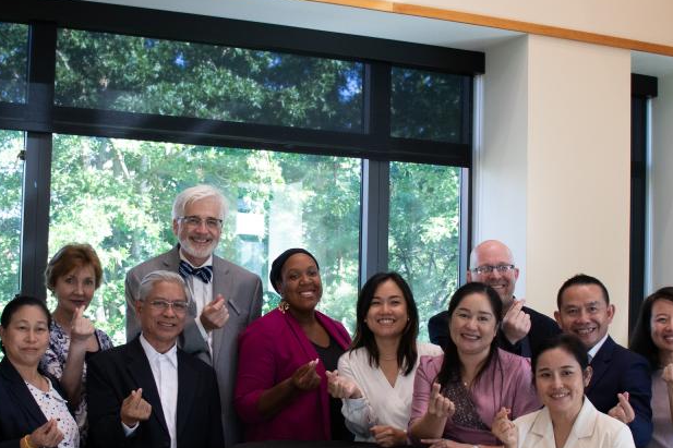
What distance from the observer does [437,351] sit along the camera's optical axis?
3.63 m

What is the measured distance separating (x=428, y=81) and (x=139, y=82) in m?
1.95

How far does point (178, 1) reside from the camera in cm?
555

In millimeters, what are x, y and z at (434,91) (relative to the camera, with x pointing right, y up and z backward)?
(648, 877, -6498)

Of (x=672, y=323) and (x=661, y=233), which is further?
(x=661, y=233)

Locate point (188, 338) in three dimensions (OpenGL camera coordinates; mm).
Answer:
(-563, -434, -3592)

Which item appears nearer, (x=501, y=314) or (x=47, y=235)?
(x=501, y=314)

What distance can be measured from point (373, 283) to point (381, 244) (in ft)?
8.89

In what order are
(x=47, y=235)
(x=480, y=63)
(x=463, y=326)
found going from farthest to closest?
(x=480, y=63) > (x=47, y=235) > (x=463, y=326)

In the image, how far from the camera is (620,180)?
629 centimetres

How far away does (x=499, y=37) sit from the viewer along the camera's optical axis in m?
6.22

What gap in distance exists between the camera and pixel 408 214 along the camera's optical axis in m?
6.32

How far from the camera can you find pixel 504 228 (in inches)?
243

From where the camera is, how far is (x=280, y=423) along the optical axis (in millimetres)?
3564

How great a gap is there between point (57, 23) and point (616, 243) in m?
3.68

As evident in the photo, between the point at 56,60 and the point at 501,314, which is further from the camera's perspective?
the point at 56,60

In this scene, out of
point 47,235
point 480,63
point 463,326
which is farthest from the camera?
point 480,63

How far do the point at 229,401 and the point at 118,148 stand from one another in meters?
2.29

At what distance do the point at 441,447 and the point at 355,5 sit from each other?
10.8ft

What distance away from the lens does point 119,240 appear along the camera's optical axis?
18.2 feet

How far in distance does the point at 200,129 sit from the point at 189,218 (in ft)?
6.68

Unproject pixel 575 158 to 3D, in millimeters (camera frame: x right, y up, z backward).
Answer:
(1504, 406, -6184)

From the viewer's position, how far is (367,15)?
5.80 meters
